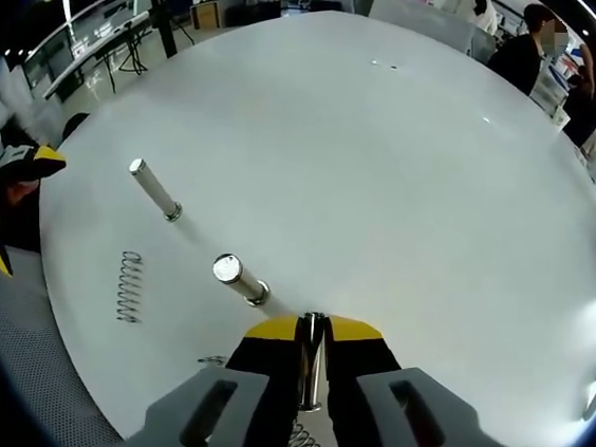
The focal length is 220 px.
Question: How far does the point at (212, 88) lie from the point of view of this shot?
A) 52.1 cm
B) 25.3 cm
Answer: B

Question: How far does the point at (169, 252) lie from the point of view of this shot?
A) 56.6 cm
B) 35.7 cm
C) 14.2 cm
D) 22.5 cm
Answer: C

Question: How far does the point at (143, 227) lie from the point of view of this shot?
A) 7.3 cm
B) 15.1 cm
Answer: B

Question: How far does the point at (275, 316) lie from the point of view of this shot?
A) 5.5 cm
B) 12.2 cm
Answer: B

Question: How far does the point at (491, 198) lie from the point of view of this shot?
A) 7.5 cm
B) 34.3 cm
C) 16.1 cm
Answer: C

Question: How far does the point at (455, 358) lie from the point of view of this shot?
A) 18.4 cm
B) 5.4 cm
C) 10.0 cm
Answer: C

